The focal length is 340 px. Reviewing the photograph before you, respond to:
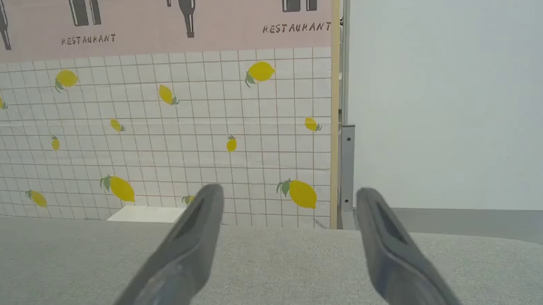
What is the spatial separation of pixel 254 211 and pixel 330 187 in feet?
0.821

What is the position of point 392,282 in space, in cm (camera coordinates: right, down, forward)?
(2.8, 3.1, 7.7)

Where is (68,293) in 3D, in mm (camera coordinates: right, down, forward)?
(-222, 155, 363)

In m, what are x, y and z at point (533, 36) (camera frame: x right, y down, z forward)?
(0.751, -0.334, 0.945)

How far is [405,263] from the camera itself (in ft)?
0.246

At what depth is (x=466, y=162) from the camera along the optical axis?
3.542ft

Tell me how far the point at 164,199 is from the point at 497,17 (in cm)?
114.1

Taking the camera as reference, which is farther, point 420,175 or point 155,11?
point 420,175

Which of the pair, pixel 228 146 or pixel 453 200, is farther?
pixel 453 200

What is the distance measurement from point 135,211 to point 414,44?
1.018 metres

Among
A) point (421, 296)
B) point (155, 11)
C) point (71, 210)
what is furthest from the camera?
point (71, 210)

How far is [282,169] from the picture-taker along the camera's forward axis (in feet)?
3.271

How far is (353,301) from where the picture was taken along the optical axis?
0.332 metres

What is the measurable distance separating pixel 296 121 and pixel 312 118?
1.75 inches

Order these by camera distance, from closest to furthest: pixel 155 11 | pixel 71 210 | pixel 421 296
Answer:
pixel 421 296, pixel 155 11, pixel 71 210

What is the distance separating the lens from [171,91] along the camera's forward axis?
987 mm

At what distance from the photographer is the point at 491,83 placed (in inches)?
39.36

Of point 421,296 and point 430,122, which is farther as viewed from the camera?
point 430,122

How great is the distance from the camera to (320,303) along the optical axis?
0.332 meters

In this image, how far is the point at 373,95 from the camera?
107.1 centimetres

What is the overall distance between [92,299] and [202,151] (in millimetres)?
693

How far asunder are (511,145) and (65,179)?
146.6cm

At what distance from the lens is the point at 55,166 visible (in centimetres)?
114.3
